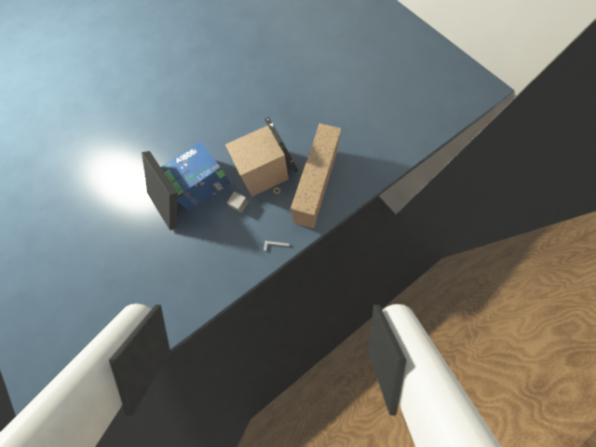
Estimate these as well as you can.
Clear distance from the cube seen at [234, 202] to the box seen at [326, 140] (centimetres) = 10.3
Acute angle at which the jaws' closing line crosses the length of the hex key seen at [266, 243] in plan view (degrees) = 7
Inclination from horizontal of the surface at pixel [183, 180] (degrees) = 0
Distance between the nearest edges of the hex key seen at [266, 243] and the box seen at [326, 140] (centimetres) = 4.3
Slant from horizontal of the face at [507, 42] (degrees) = 90
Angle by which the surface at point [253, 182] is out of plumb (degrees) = 0
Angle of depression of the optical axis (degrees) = 73
